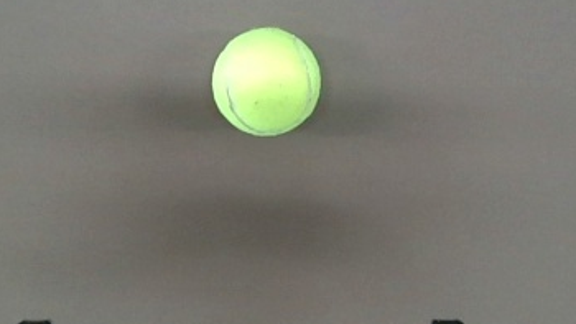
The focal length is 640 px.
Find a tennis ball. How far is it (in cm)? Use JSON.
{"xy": [267, 73], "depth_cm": 37.1}
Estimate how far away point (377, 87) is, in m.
0.421
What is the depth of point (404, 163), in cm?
43.2
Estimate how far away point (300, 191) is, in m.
0.436
